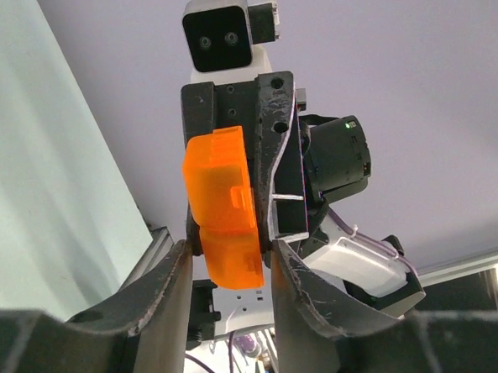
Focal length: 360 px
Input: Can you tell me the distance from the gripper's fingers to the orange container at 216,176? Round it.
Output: around 4 centimetres
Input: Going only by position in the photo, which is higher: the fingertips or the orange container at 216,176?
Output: the orange container at 216,176
